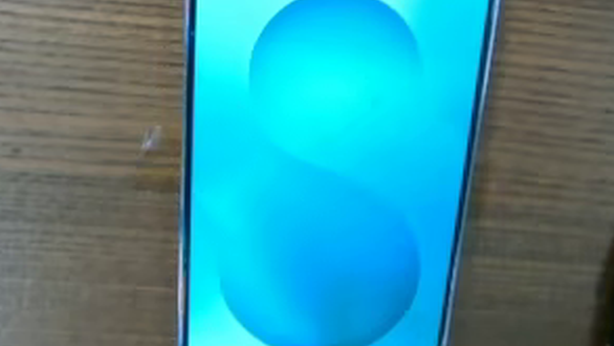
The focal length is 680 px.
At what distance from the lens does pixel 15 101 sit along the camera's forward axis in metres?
0.167

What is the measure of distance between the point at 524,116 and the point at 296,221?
0.210ft

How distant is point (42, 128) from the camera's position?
169 millimetres

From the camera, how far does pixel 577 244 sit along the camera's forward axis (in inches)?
7.21

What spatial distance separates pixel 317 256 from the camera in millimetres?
172

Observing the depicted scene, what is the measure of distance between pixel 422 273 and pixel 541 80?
5.8cm

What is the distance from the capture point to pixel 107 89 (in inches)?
6.54

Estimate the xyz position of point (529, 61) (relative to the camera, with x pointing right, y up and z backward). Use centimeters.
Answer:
(5.6, 2.8, -16.7)

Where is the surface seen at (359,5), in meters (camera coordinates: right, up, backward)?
(0.012, 0.038, -0.153)

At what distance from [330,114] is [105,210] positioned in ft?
0.207

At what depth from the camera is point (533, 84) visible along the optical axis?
16.8 cm

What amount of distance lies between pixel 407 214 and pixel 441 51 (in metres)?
0.041

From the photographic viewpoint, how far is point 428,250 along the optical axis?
0.566 feet

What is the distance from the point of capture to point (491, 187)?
0.581 feet

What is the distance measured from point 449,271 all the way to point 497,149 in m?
0.034

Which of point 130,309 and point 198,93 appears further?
point 130,309

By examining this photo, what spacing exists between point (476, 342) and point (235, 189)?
83 mm

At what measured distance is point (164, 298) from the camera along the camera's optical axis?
7.26 inches

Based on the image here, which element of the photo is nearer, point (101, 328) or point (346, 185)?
point (346, 185)

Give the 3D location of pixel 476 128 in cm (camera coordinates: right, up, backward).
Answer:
(4.2, 1.1, -16.4)
